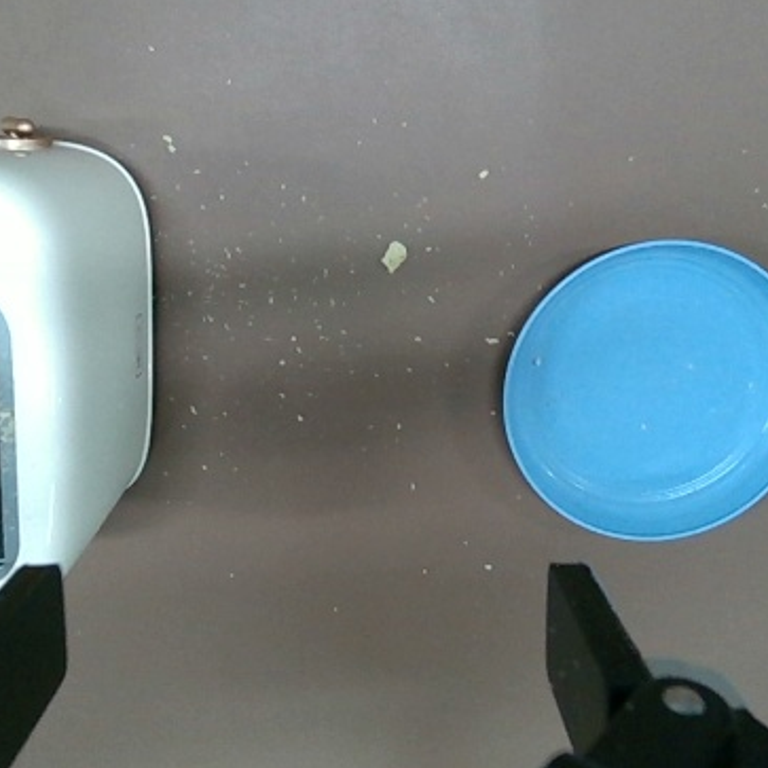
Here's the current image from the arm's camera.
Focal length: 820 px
Measure the gap from the fingertips to the toaster at (68, 326). [metres] Digits only. Answer: 0.252
